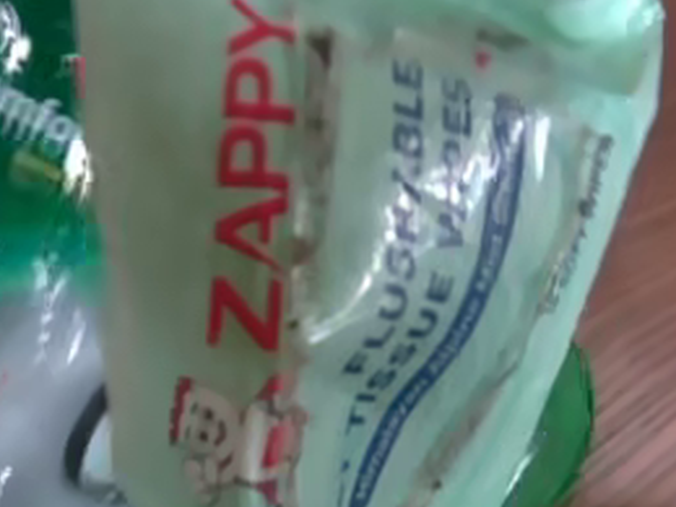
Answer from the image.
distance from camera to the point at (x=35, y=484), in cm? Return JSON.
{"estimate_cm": 22.8}

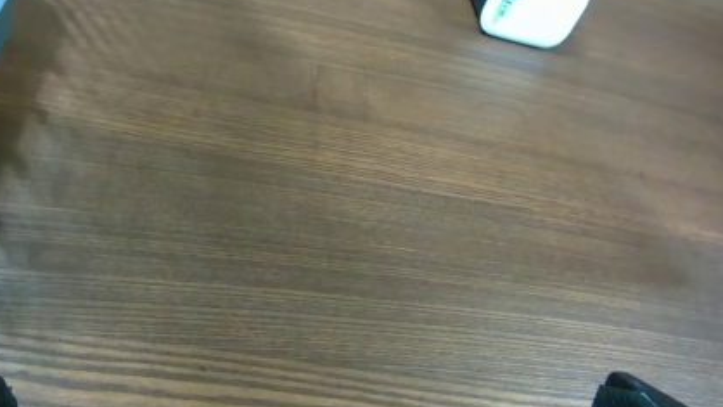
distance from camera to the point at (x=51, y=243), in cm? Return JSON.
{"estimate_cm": 24.8}

